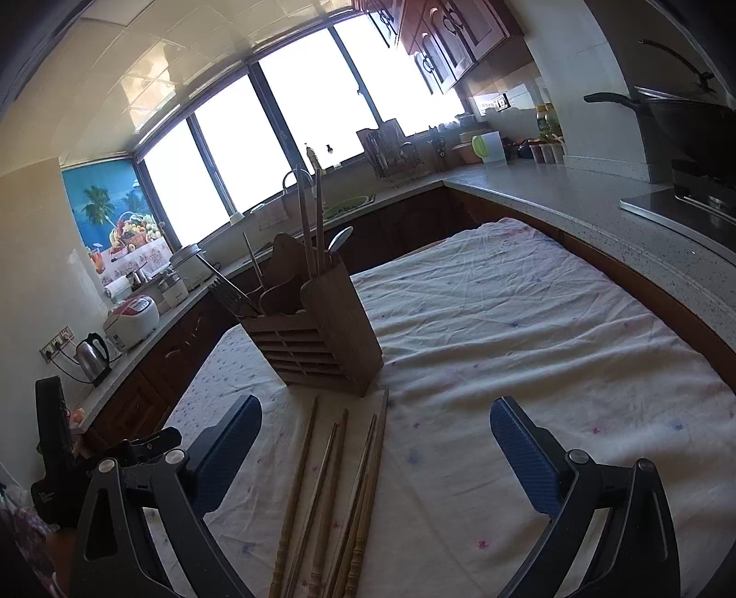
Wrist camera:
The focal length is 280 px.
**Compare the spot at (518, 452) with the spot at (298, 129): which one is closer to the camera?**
The spot at (518, 452).

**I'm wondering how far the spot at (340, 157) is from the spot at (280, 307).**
Approx. 1.850 meters.

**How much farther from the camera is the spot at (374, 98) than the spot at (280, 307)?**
Approx. 1.269 meters.

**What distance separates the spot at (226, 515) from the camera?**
Approx. 0.210 meters.

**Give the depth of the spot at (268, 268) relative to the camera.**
Approx. 0.347 meters.

